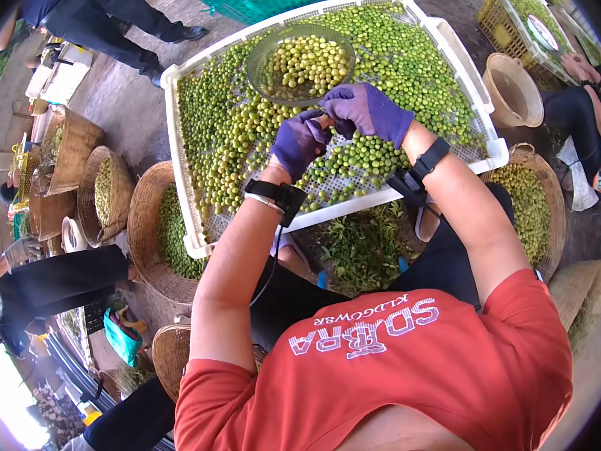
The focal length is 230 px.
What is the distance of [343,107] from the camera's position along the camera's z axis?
301mm

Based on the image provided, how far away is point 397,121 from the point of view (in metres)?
0.268

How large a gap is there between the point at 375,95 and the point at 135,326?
1477 millimetres

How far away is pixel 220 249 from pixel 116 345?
1354 mm

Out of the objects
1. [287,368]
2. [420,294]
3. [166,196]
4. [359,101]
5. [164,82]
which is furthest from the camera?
[166,196]

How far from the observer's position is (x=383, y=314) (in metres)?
0.251

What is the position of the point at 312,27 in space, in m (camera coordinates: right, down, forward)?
(0.034, -0.523, 0.440)

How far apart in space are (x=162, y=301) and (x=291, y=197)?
105.6 centimetres

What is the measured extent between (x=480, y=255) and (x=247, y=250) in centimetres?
32.2

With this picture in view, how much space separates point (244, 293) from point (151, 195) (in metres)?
0.826

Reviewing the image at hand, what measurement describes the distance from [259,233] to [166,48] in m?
1.471

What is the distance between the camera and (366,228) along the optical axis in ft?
2.499

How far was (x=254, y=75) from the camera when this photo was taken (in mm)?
484

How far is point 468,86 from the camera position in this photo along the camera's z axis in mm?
367

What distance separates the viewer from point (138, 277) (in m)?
0.932

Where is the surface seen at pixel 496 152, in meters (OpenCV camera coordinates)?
(0.454, -0.163, 0.366)

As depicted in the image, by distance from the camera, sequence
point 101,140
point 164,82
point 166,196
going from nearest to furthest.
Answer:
point 164,82 → point 166,196 → point 101,140

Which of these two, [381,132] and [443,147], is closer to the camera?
[443,147]

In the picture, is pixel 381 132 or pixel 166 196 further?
pixel 166 196

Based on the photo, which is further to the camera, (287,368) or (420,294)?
(420,294)

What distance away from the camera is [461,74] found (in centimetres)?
36.5

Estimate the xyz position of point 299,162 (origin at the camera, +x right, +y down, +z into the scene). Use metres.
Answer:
(-0.001, -0.093, 0.334)

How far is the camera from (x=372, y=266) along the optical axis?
30.02 inches
